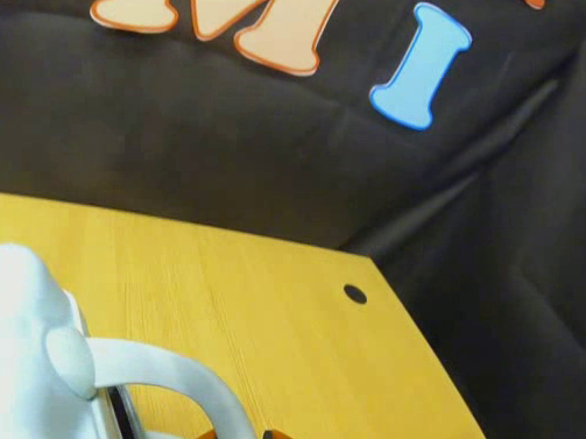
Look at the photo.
(1) Estimate the distance that separates the spot at pixel <523, 185> and the spot at pixel <147, 192>. In mm, please. A rough figure will do.
Solution: 887 mm
(2) how far the spot at pixel <301, 64> from the spot at pixel <387, 165>
In mm, please. A rough figure will do.
Solution: 303 mm
(3) What's the distance from my viewpoint to the spot at pixel <317, 275> in mm? A rough figure will do.
Solution: 674 mm
(4) How far is the spot at pixel <216, 96> to the spot at pixel <359, 405> in mm? A rough figure will do.
Solution: 538 mm
(5) Find which of the spot at pixel <523, 185> and the spot at pixel <147, 192> lies farther from the camera.
Solution: the spot at pixel <523, 185>
